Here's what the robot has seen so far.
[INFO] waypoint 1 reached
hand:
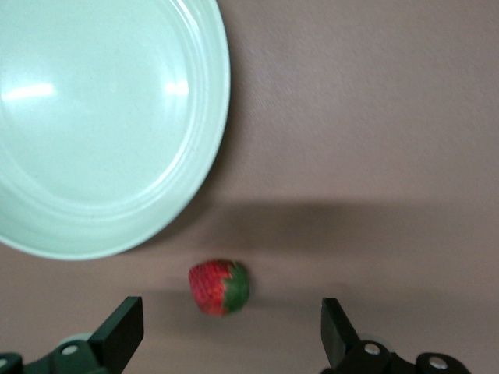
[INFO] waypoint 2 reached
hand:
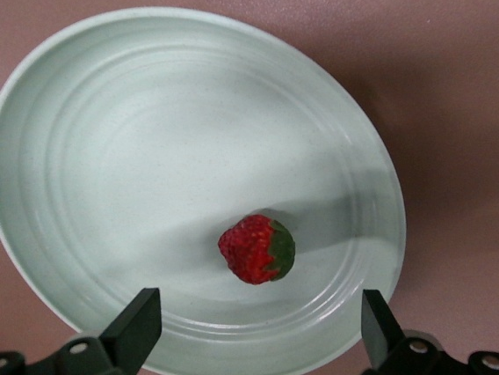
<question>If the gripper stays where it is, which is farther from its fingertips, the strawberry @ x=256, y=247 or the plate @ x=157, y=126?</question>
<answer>The plate.</answer>
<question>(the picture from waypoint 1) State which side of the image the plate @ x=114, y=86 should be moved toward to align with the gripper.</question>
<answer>Right.</answer>
